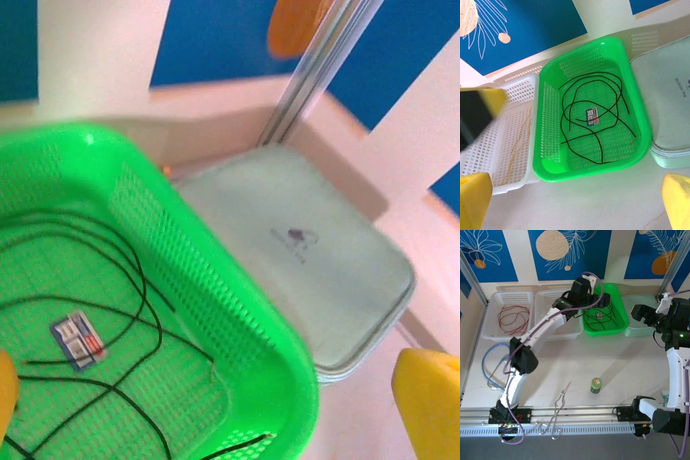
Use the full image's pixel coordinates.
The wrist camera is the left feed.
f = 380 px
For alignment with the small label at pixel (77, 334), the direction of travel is left.
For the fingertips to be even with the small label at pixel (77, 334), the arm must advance 21.3cm.
